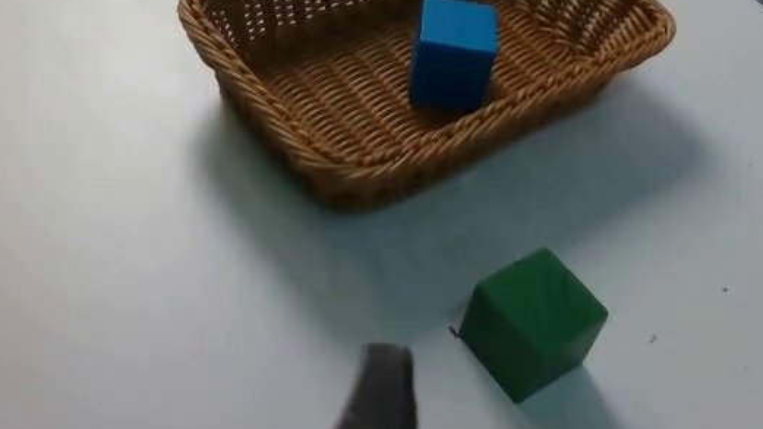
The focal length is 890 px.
Prompt: Based on this photo, what's the distance between the blue cube seen at column 451, row 51 and the green cube seen at column 535, row 324?
Response: Approximately 196mm.

Prompt: Tell me how wide the green cube seen at column 535, row 324 is.
Response: Approximately 68mm.

Prompt: Determine whether the blue cube seen at column 451, row 51 is wider than 30mm. Yes or no?
Response: Yes.

Prompt: The green cube seen at column 535, row 324 vs the blue cube seen at column 451, row 51, which is nearer the lens?
Response: The green cube.

Prompt: camera to the basket seen at column 264, row 106 distance pls
Response: Approximately 501mm.

Prompt: How much length does the blue cube seen at column 451, row 51 have?
Response: Approximately 76mm.

